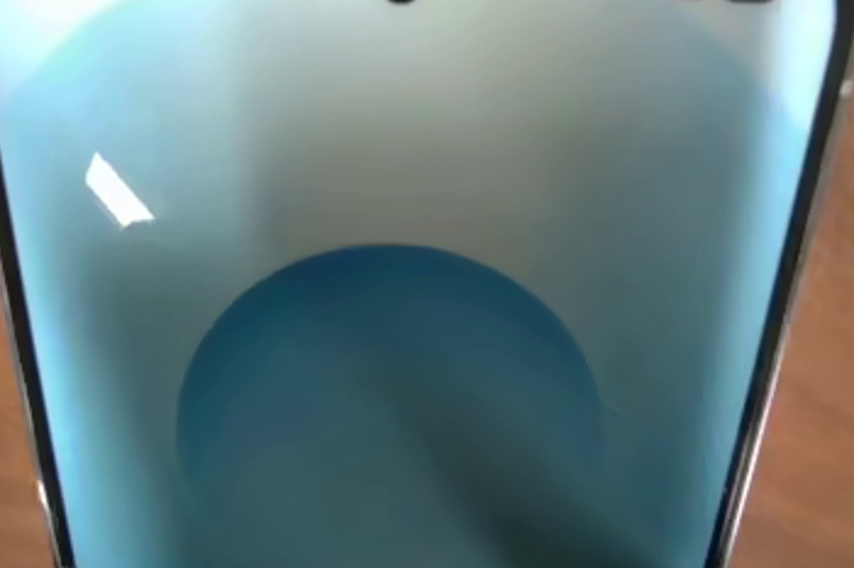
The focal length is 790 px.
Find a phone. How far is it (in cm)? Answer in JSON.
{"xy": [403, 174], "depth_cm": 6.7}
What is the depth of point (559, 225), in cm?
6.8
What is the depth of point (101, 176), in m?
0.07
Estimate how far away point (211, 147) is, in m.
0.07
